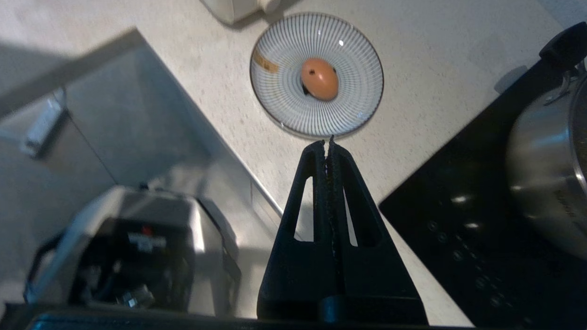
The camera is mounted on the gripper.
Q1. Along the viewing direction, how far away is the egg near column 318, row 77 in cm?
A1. The camera is 38.5cm from the egg near column 318, row 77.

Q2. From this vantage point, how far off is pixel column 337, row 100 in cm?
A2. Roughly 42.1cm from the viewpoint.

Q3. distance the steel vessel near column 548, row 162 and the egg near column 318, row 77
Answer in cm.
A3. 29.0cm or so.

